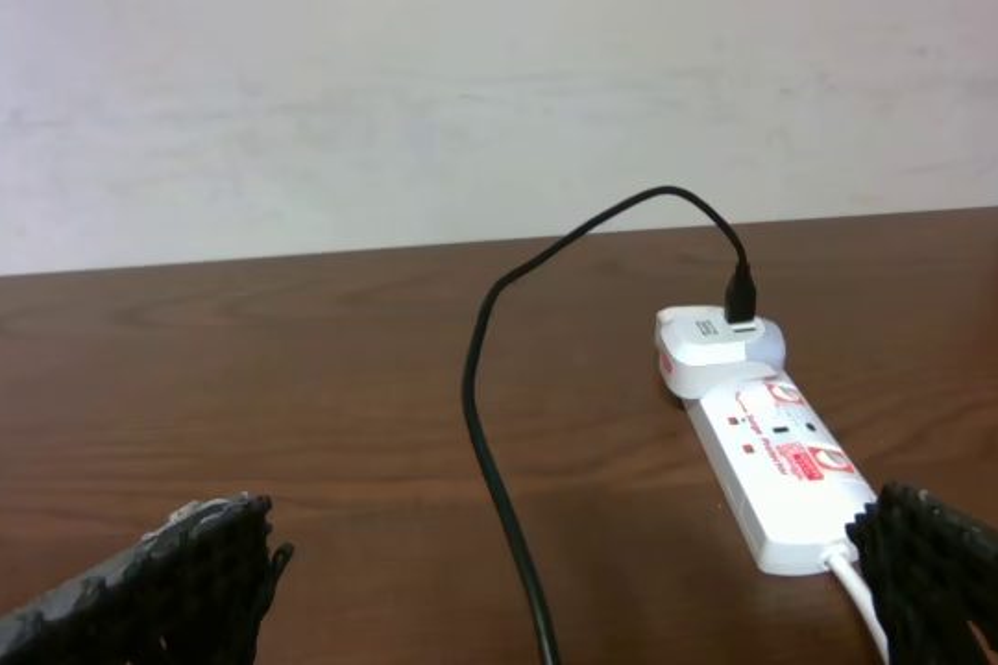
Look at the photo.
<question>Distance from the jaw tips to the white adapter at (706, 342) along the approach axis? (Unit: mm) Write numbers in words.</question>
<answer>two hundred forty-one millimetres</answer>
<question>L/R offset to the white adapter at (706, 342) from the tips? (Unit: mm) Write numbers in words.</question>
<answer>right: eighty-seven millimetres</answer>
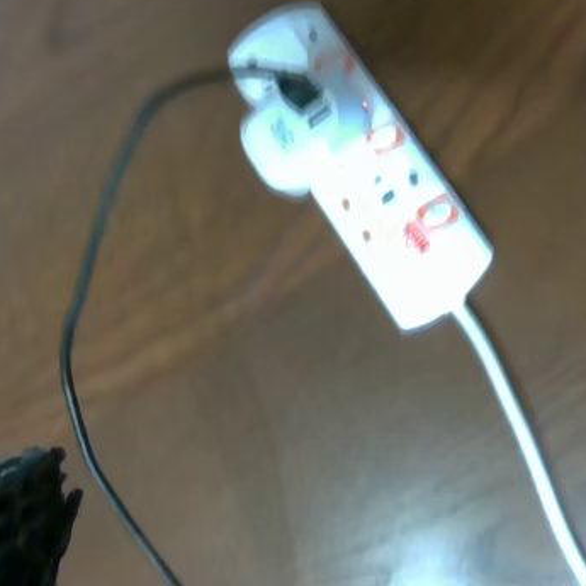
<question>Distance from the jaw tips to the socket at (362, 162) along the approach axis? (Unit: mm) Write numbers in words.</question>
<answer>two hundred forty-seven millimetres</answer>
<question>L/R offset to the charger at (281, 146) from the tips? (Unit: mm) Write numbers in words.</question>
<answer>left: twenty millimetres</answer>
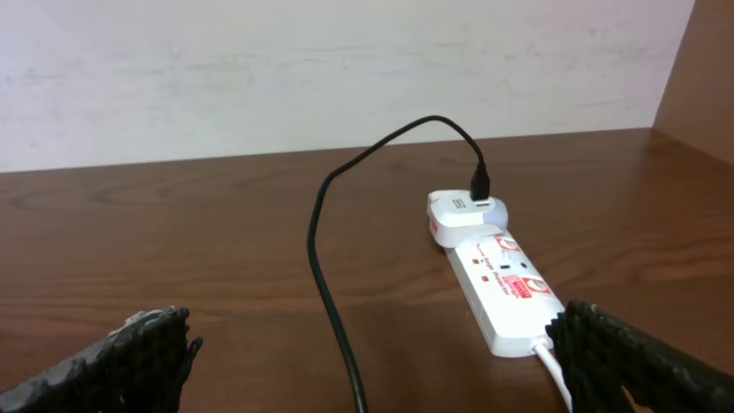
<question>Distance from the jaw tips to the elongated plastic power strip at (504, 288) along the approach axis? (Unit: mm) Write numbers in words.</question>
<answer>one hundred seventy-two millimetres</answer>
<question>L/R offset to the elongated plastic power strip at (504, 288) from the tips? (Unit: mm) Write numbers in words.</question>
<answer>right: one hundred eleven millimetres</answer>
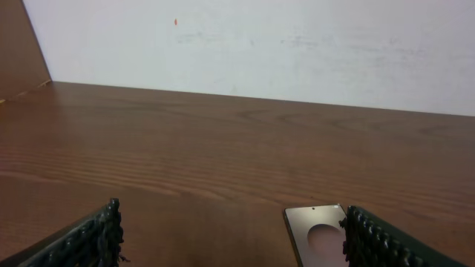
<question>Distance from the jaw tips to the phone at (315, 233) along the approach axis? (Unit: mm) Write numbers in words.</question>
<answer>one hundred twenty-eight millimetres</answer>
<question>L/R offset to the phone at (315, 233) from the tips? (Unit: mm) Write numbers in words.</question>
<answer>right: eighty-nine millimetres</answer>
